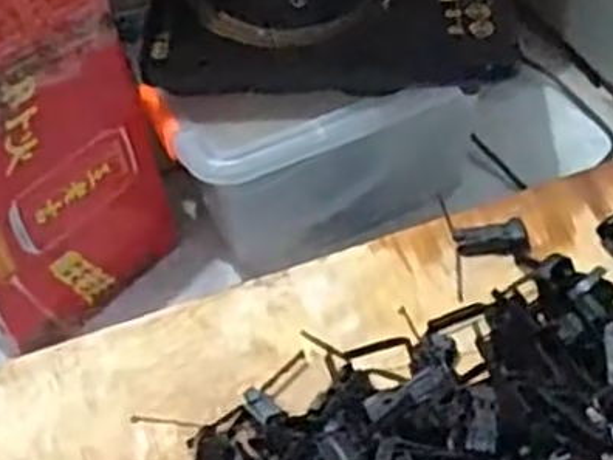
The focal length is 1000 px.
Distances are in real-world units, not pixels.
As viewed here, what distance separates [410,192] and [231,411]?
0.540 metres

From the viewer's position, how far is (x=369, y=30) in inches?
37.83

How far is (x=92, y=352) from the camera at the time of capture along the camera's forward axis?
0.627 metres

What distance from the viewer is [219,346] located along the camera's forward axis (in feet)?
2.009

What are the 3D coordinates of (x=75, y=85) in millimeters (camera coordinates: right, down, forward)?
(-197, -123, 869)

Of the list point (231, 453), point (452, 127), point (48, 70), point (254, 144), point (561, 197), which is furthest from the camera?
point (452, 127)

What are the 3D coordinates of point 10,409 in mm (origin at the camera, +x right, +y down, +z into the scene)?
(-174, 105, 602)

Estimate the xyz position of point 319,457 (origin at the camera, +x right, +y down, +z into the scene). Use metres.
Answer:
(0.007, 0.112, 0.496)

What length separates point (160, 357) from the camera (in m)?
0.616

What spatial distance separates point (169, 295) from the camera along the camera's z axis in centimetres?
106.9

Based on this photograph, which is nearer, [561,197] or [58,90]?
[561,197]

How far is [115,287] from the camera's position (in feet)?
3.360

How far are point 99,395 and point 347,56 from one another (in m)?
0.479

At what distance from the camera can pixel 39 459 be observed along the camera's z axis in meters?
0.577

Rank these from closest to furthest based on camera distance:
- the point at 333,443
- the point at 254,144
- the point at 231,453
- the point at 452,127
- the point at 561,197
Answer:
the point at 333,443
the point at 231,453
the point at 561,197
the point at 254,144
the point at 452,127

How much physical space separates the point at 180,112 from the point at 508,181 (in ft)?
1.216

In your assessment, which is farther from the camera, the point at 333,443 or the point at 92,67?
the point at 92,67

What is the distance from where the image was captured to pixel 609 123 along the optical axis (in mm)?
1152

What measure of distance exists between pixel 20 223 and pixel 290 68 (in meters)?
0.287

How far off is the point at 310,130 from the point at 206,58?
0.119 metres

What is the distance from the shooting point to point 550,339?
54.7 cm

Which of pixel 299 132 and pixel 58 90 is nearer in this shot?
pixel 58 90

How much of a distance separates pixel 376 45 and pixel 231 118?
0.512 feet
